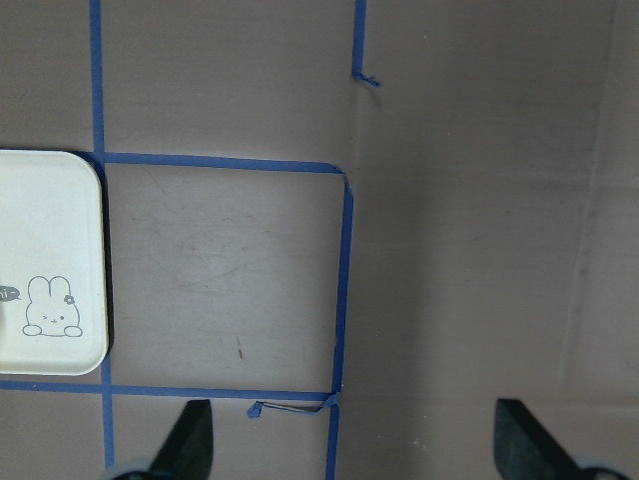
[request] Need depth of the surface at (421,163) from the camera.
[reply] 44.7 centimetres, roughly.
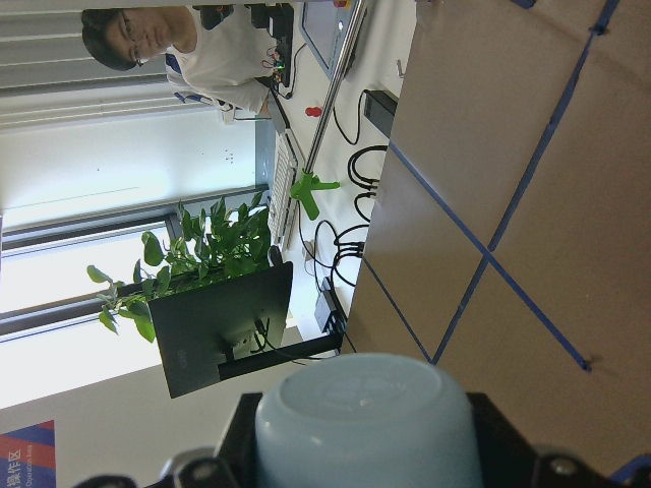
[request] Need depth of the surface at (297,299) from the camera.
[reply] 155.5 centimetres, roughly.
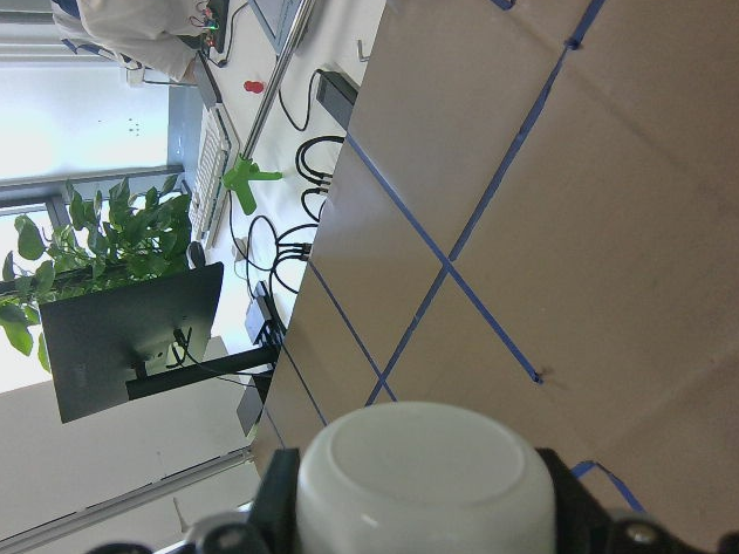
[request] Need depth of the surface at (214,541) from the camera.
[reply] 10.5 centimetres, roughly.
